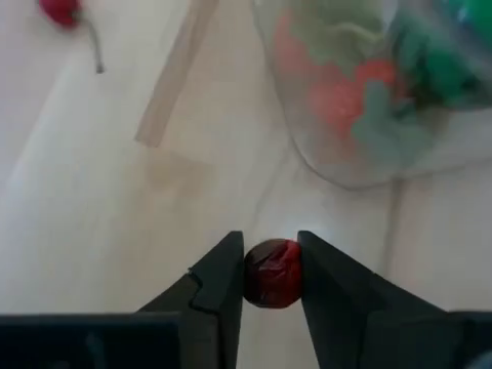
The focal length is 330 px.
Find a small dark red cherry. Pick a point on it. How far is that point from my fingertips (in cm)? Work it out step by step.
Where the fingertips would meet: pixel (269, 246), depth ~ 11.0 cm
Small dark red cherry: pixel (274, 276), depth ~ 9.0 cm
Ahead = object depth - fingertip depth = 9.0 - 11.0 = -2.0 cm
Right of the fingertips ~ 0.0 cm
Down from the fingertips ~ 0.5 cm
Straight-line distance = sqrt(ahead**2 + right**2 + down**2) = sqrt((-2.0)**2 + 0.0**2 + 0.5**2) = 2.1 cm
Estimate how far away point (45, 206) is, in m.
0.141
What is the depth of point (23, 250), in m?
0.137
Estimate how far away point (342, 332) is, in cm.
6.8
